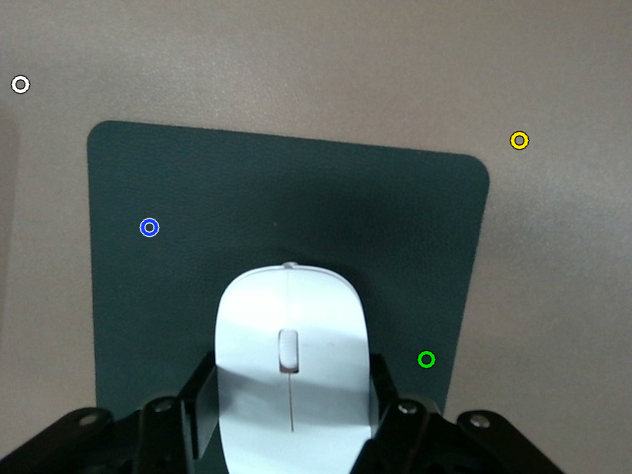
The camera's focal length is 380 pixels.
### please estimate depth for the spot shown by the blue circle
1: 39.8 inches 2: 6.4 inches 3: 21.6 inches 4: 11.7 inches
2

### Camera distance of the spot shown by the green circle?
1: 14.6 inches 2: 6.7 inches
2

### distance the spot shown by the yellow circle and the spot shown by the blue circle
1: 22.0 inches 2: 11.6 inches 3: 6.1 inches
3

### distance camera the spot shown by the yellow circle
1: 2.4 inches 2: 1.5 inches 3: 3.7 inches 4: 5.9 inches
4

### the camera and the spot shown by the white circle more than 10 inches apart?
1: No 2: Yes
1

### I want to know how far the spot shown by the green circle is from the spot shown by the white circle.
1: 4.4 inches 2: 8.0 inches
2

